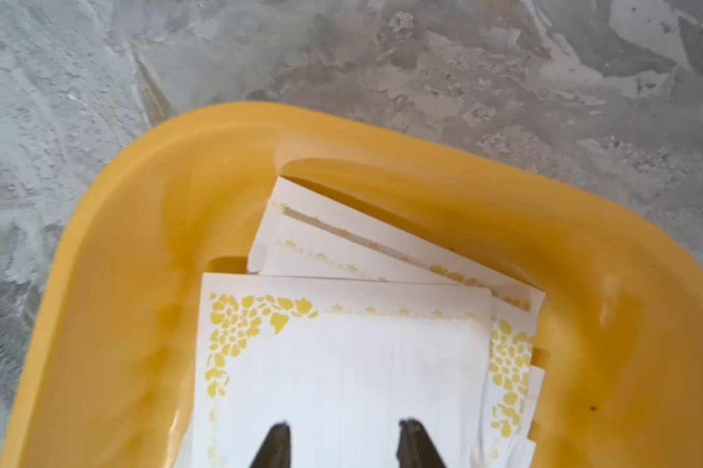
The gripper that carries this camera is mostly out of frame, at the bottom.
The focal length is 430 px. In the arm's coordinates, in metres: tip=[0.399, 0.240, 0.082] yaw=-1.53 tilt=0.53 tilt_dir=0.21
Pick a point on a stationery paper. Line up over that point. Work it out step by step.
Stationery paper: at (338, 357)
Spot straight below the gripper: (367, 369)
Offset right in the image: about -0.011 m
Offset up in the image: about 0.004 m
Image right, in the arm's axes = (cos(yaw), sin(yaw)) = (cos(-1.53), sin(-1.53)) = (0.041, -0.999)
Image up, in the arm's axes = (-sin(yaw), cos(yaw)) = (0.999, 0.041)
Move = offset right * image right + offset up * image up = -0.011 * (0.041, -0.999) + 0.004 * (0.999, 0.041) = (0.004, 0.011) m
Target = tip + move = (0.399, 0.240) + (0.004, 0.011) = (0.403, 0.251) m
Length of the move = sqrt(0.004^2 + 0.011^2) = 0.012 m
Lined up before the move (within 0.02 m)? 0.012 < 0.02, so yes
